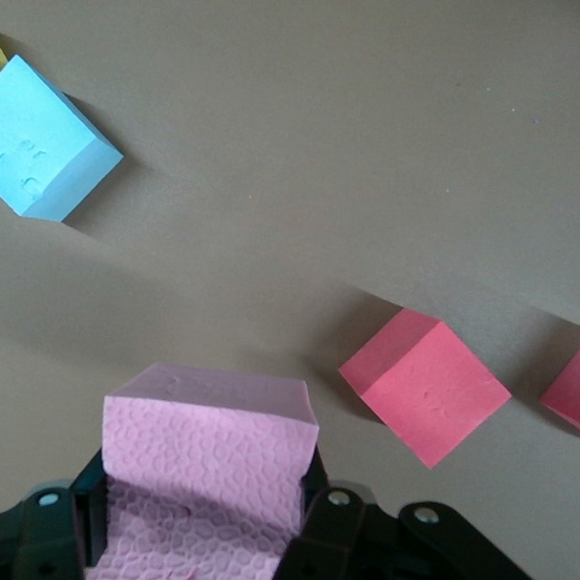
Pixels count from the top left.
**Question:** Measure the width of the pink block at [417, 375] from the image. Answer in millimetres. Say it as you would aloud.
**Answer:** Seventy-seven millimetres

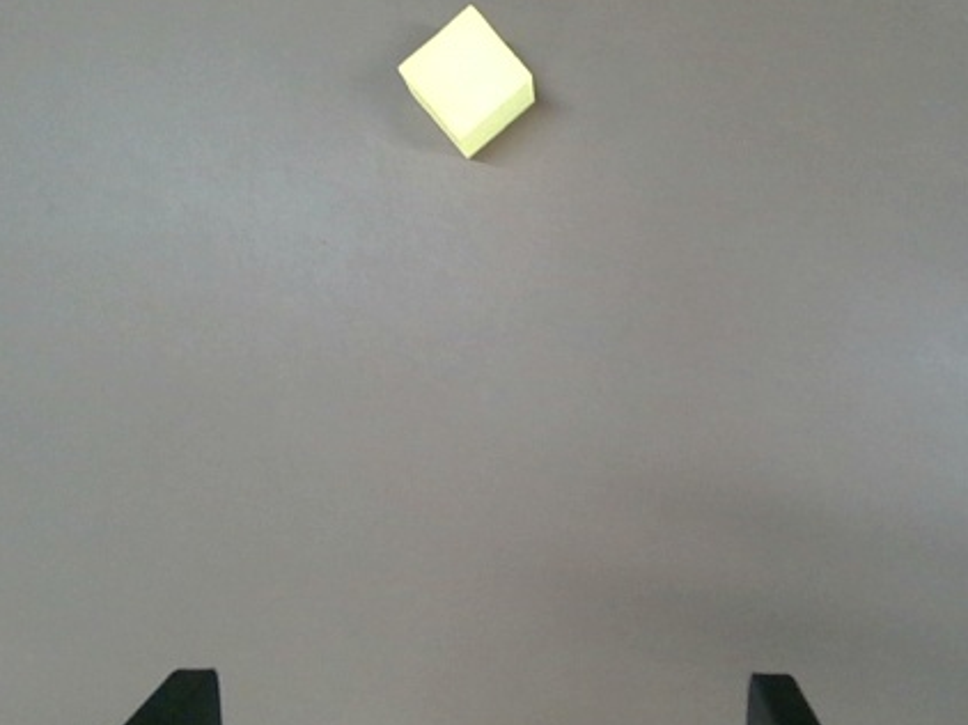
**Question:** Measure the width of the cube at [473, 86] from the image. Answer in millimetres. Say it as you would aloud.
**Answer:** Sixty-four millimetres

